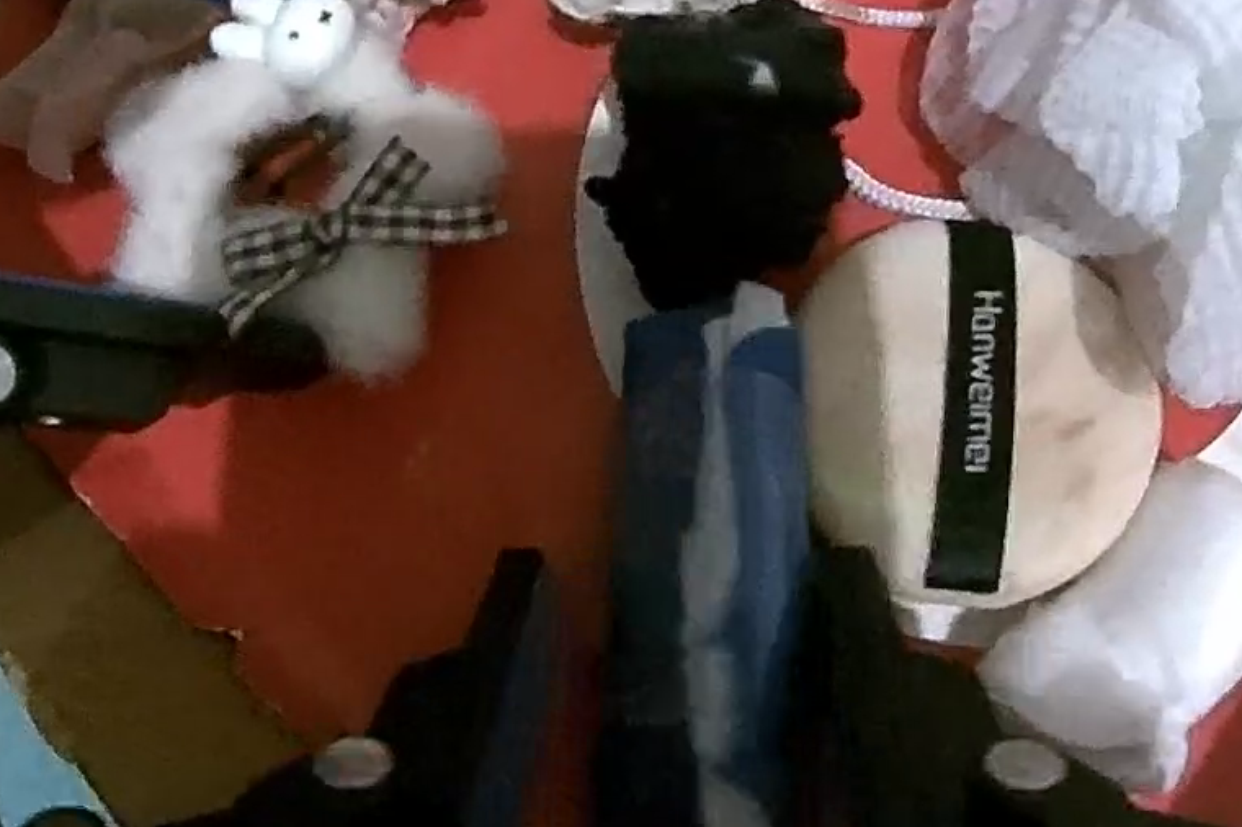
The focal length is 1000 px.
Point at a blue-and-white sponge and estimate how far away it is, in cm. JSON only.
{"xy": [705, 531], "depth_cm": 11.7}
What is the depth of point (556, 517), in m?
0.136
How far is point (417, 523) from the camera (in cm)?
13.5
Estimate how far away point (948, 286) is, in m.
0.133
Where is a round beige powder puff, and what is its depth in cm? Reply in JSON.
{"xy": [982, 433], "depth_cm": 12.4}
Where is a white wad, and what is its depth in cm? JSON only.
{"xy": [1154, 630], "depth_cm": 10.7}
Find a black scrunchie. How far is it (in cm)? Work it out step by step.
Location: (729, 156)
Endpoints: (702, 14), (747, 282)
Apparent size = sqrt((747 - 702)^2 + (282 - 14)^2) = 272 px
Real size ≈ 3.6 cm
Distance from the camera = focal length * real size / apparent size = 1000 * 3.6 / 272 = 13.2 cm
